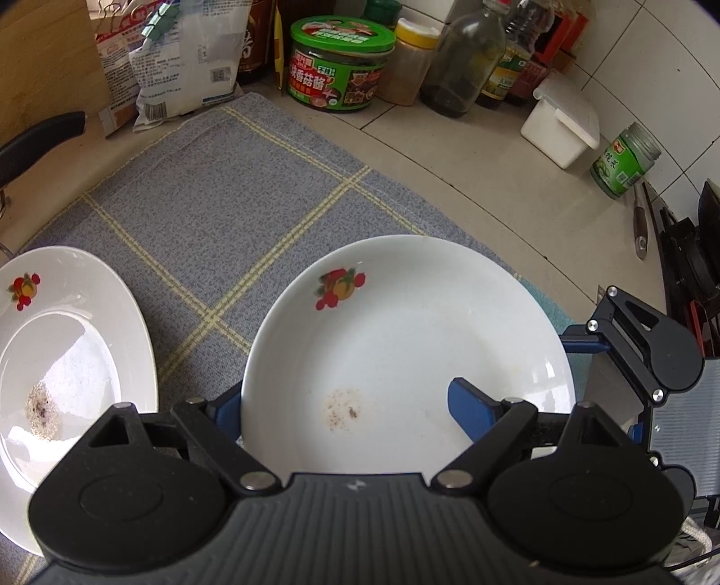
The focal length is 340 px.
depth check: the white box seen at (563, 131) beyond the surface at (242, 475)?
Yes

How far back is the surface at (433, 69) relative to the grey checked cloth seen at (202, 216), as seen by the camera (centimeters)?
It's 9.5 centimeters farther away.

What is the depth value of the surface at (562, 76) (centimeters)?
Its depth is about 42.1 centimeters.

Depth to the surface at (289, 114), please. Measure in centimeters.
Looks like 27.0 centimeters.

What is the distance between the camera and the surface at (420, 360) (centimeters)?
Roughly 17.3 centimeters.

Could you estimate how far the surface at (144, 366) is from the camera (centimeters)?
About 13.8 centimeters.

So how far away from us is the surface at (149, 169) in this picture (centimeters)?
That's 21.8 centimeters.

